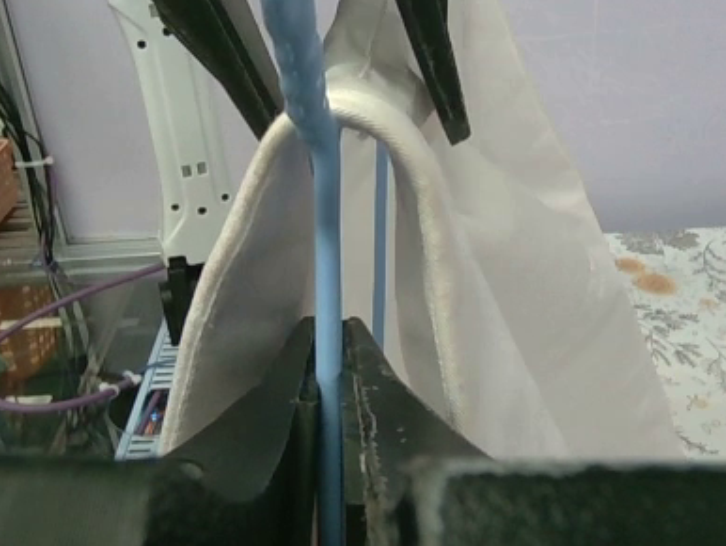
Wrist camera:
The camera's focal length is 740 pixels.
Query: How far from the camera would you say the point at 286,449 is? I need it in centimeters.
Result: Estimated at 8.2 centimeters.
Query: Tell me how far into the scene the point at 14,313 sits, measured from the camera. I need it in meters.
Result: The point at 14,313 sits about 0.768 meters away.
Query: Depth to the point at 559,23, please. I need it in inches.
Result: About 30.5 inches.
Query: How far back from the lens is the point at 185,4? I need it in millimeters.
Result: Approximately 141 millimeters.
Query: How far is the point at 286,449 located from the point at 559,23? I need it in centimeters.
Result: I get 77.8 centimeters.
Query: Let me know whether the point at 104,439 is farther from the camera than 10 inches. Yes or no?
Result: Yes
